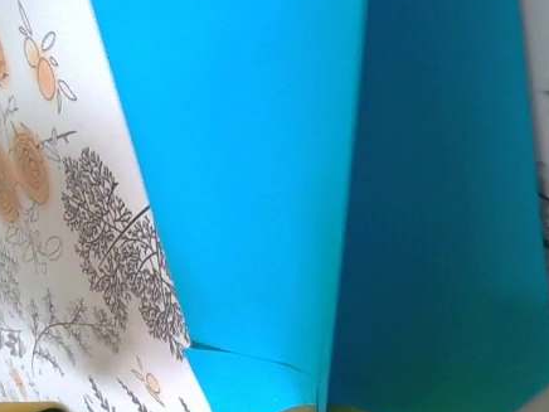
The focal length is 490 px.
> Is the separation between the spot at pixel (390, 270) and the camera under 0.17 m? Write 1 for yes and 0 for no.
1
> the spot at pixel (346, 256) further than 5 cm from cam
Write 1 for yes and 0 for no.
1
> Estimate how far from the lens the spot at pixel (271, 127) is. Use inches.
Approx. 3.6 in
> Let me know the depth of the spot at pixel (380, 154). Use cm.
Approx. 7.3 cm
